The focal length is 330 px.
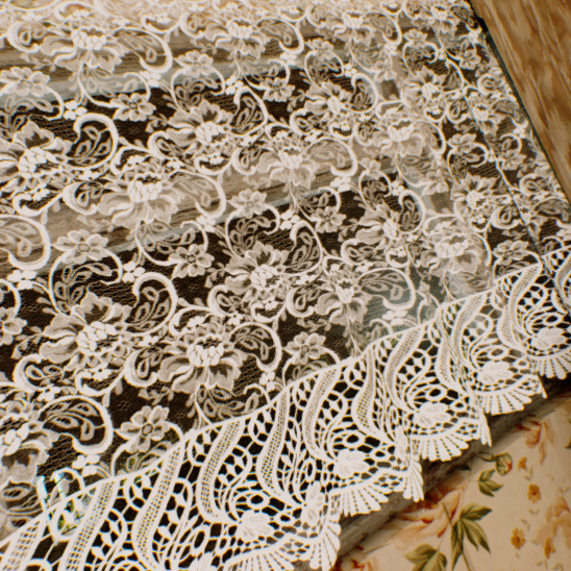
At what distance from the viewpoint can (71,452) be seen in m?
24.9

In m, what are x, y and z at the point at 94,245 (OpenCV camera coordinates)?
(-0.55, -0.12, 0.92)

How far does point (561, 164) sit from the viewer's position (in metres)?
1.39

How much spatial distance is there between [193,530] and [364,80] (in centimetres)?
1192

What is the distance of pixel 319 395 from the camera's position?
628 inches

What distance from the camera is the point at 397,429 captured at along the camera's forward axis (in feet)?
36.6

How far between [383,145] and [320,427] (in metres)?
12.3

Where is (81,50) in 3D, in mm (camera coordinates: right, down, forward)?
(-621, -716, 949)

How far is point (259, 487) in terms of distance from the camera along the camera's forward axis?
10.6m

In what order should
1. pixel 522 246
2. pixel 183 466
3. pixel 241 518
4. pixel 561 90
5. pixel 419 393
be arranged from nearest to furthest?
pixel 561 90
pixel 241 518
pixel 419 393
pixel 183 466
pixel 522 246

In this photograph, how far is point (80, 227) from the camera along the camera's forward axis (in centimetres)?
88

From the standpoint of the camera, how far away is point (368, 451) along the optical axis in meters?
10.3

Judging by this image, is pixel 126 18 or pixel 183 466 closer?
pixel 126 18

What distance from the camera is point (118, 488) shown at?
12566 millimetres

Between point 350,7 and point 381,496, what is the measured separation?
1762 mm

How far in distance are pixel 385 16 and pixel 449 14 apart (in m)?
0.40

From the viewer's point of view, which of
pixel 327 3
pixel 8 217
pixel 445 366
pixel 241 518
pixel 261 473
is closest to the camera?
pixel 8 217

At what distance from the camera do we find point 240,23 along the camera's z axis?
113cm

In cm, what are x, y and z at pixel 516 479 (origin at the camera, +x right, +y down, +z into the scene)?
(77, 65, 119)

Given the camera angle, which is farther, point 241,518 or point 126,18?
point 241,518

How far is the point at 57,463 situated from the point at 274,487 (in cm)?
2179

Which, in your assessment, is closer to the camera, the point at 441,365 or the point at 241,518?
the point at 241,518

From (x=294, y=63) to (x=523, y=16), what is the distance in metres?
1.04
